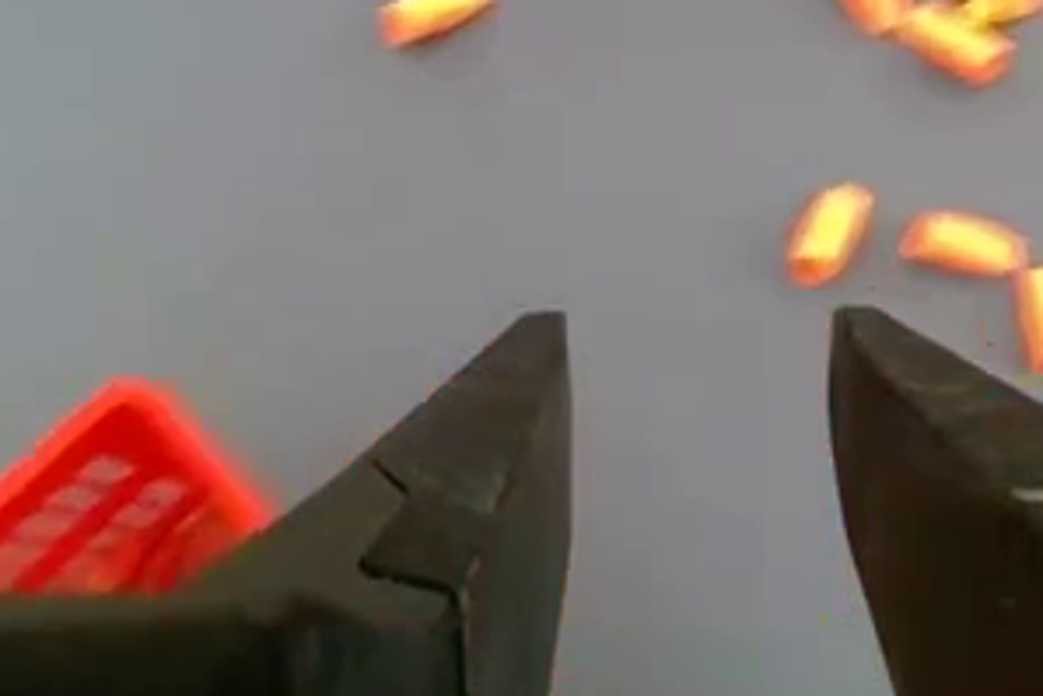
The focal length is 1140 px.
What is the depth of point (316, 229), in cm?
26.6
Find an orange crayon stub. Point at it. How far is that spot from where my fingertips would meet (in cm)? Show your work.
Where the fingertips would meet: pixel (701, 379), depth: about 10.9 cm
Orange crayon stub: pixel (831, 225), depth: about 25.8 cm
Forward = object depth - fingertip depth = 25.8 - 10.9 = 14.9 cm
Right of the fingertips: about 4.4 cm
Down from the fingertips: about -0.9 cm
Straight-line distance = sqrt(forward^2 + right^2 + down^2) = sqrt(14.9^2 + 4.4^2 + (-0.9)^2) = 15.6 cm
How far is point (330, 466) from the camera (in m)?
0.250
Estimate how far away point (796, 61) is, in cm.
27.9
